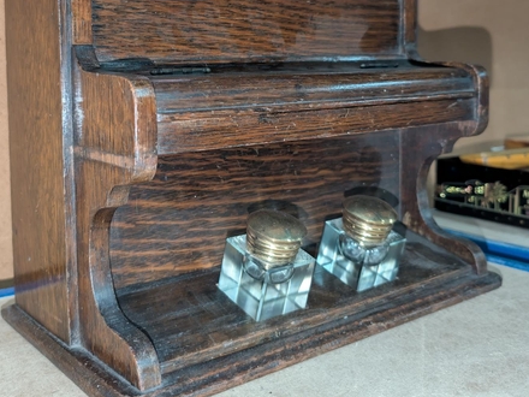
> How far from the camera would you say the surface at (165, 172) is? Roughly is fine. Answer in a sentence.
I'd estimate 641 mm.
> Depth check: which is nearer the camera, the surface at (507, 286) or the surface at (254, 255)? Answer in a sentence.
The surface at (254, 255) is in front.
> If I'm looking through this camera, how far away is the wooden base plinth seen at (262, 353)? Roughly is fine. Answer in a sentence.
It's roughly 597 mm from the lens.
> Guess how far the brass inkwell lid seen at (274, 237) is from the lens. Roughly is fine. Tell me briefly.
Roughly 615 mm.
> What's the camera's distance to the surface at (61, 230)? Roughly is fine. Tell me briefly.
About 600 mm from the camera.
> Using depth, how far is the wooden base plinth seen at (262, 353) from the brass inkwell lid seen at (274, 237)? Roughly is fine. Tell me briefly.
Approximately 64 mm.
